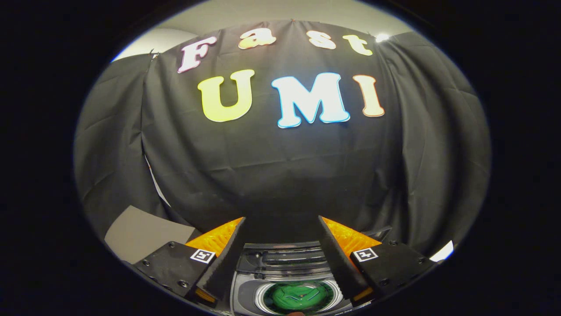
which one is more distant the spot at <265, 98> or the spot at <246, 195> the spot at <246, 195>
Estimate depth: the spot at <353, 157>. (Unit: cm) 71.7 cm
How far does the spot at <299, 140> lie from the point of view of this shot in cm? 69.1 cm
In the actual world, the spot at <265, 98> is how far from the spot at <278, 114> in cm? 12.0 cm
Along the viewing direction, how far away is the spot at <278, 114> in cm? 66.7 cm
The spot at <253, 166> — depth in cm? 73.2 cm
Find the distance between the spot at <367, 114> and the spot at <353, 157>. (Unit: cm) 29.9 cm
